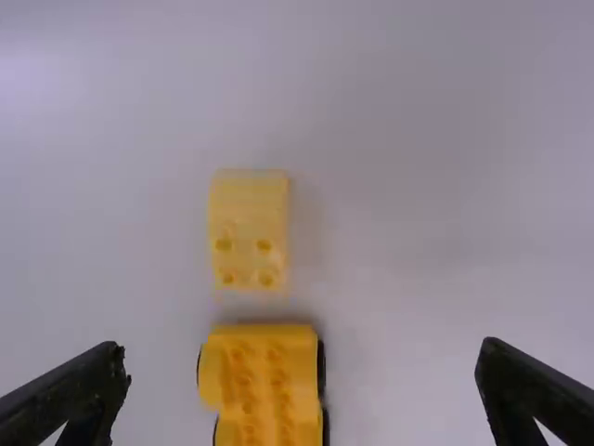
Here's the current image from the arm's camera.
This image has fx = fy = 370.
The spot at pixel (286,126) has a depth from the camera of 0.16 metres.
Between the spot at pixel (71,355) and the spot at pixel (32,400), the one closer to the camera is the spot at pixel (32,400).
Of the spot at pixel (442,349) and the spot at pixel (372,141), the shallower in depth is the spot at pixel (372,141).
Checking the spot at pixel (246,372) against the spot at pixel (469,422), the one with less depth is the spot at pixel (246,372).
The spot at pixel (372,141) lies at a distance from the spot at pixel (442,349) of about 0.11 metres.
